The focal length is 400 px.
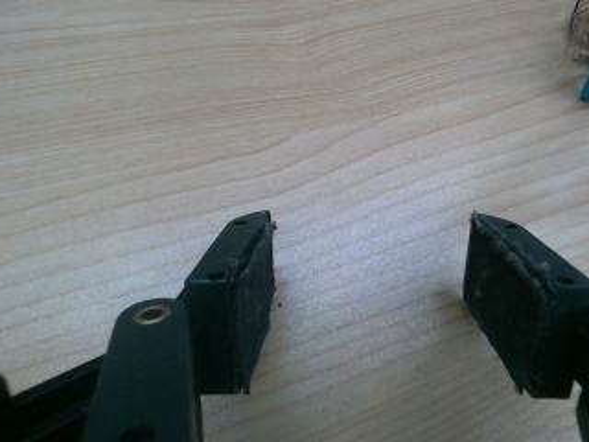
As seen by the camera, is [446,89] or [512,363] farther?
[446,89]

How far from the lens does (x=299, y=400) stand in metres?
0.094

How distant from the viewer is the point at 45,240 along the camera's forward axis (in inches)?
4.69

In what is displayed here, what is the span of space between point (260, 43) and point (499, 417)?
15.3 centimetres

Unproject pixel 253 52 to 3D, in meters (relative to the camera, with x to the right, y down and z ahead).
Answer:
(-0.016, -0.067, 0.161)

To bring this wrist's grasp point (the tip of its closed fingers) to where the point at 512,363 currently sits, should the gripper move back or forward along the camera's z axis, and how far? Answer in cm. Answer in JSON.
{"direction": "back", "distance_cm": 3.9}

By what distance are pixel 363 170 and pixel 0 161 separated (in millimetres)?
116

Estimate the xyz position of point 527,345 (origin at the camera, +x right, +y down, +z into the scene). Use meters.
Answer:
(0.041, 0.022, 0.067)

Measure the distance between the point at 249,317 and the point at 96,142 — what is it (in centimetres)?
9.5

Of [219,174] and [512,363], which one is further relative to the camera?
[219,174]

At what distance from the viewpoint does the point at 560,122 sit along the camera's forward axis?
0.138 meters

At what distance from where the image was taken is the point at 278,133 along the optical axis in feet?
0.453

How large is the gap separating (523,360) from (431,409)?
32mm

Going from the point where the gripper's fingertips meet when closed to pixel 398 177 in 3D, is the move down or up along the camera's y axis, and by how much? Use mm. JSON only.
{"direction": "up", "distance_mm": 21}

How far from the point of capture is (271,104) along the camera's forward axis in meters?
0.145

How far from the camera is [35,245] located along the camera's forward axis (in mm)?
118

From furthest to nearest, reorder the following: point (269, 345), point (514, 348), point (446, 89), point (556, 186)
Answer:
point (446, 89) > point (556, 186) > point (269, 345) > point (514, 348)

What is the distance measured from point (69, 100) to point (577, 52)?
200 mm

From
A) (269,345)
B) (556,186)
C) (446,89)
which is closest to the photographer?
(269,345)

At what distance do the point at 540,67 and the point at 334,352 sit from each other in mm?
143

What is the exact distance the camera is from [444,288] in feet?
0.352

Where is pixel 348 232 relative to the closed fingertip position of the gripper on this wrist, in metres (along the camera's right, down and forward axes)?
(-0.004, -0.003, 0.006)

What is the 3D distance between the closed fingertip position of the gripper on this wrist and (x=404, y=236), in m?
0.013

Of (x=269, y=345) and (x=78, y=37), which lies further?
(x=78, y=37)

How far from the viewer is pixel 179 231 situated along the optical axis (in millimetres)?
119

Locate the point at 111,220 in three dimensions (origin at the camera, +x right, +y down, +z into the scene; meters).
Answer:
(-0.053, 0.000, 0.122)

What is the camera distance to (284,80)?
0.498 feet
